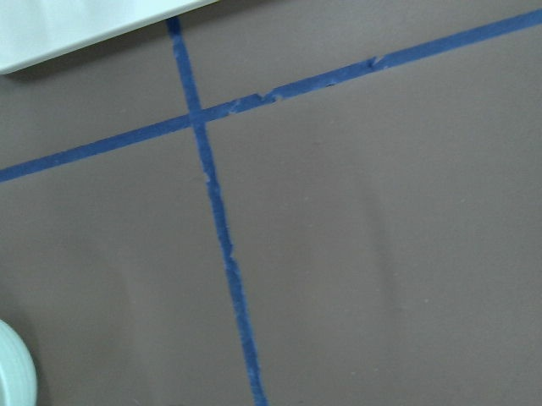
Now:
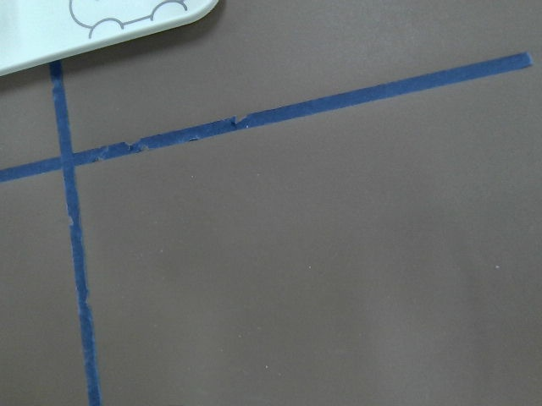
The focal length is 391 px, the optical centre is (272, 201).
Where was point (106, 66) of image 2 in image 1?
[228, 18]
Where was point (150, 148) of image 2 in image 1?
[284, 97]
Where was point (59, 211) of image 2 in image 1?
[194, 168]
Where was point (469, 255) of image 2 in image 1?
out of view
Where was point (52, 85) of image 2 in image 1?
[172, 41]
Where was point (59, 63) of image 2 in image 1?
[178, 18]
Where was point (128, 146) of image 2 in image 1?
[260, 98]
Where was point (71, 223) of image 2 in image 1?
[208, 180]
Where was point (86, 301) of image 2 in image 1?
[232, 255]
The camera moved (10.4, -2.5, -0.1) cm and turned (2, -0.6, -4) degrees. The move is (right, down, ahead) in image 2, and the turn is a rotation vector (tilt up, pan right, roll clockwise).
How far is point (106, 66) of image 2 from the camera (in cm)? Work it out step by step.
Match in image 1: (228, 18)
Lens distortion: small
Without the rotation = (228, 18) rotated by (-2, 0.6, 4) degrees = (245, 32)
Parallax in x = 245 - 106 = 139 px
Pixels from centre = 245 - 272 = -27 px
Depth = (focal length · move right - pixels from centre · move ahead) / parallax = (391 · 10.4 - (-27) · (-0.1)) / 139 = (4066.4 - 2.7) / 139 = 4063.7 / 139 = 29.2 cm
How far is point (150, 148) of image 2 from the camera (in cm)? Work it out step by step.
Match in image 1: (284, 97)
Lens distortion: small
Without the rotation = (284, 97) rotated by (-2, 0.6, 4) degrees = (295, 113)
Parallax in x = 295 - 150 = 145 px
Pixels from centre = 295 - 272 = 23 px
Depth = (focal length · move right - pixels from centre · move ahead) / parallax = (391 · 10.4 - 23 · (-0.1)) / 145 = (4066.4 - (-2.3)) / 145 = 4068.7 / 145 = 28.1 cm
